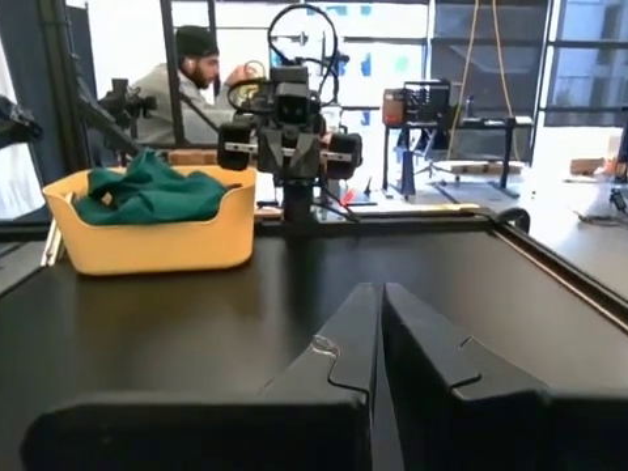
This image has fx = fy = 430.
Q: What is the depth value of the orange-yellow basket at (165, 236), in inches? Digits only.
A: 22.4
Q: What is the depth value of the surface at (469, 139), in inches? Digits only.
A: 166.5
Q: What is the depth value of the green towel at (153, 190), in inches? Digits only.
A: 23.5
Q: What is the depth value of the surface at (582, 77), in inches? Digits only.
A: 162.0
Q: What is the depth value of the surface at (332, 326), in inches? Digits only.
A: 3.1
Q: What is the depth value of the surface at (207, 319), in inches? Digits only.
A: 18.7
